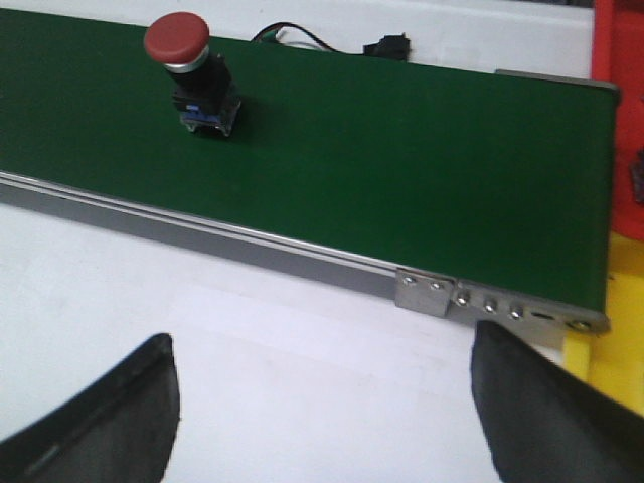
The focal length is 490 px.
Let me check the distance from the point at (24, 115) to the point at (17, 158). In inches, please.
Approximately 1.5 inches.
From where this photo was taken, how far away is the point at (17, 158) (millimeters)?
The camera is 353 millimeters from the point at (17, 158).
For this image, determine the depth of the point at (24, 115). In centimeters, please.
37.0 centimeters, roughly.
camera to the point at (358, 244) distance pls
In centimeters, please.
29.3 centimeters, roughly.
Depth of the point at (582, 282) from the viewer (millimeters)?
Roughly 267 millimeters from the viewpoint.
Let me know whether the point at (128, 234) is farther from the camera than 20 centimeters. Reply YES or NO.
YES
